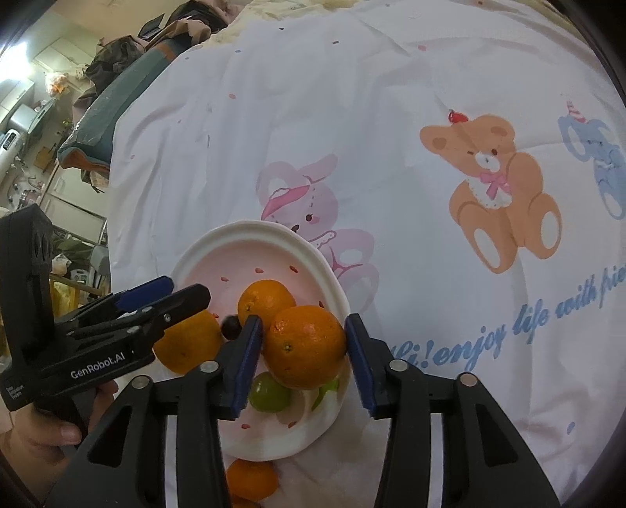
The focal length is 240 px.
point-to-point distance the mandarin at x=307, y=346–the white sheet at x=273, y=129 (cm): 24
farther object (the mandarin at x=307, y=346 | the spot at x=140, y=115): spot at x=140, y=115
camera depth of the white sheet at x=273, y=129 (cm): 24
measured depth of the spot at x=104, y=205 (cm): 180
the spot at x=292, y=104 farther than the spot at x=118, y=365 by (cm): 16
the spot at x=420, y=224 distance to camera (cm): 15
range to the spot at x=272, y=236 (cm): 18
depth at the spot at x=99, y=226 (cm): 173
